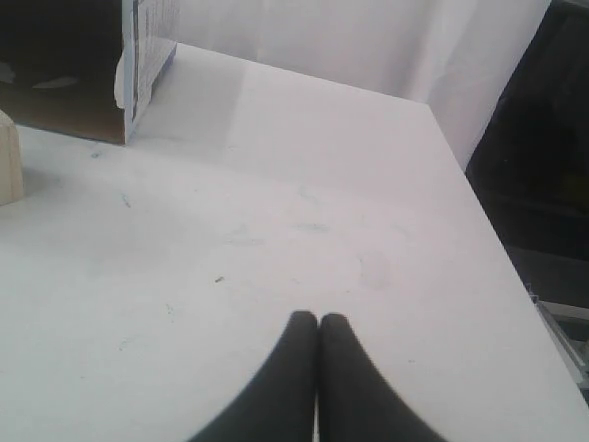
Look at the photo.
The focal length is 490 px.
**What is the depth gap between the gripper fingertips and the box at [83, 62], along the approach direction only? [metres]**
0.318 metres

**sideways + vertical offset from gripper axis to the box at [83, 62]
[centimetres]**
18.4 centimetres to the left; 5.0 centimetres up

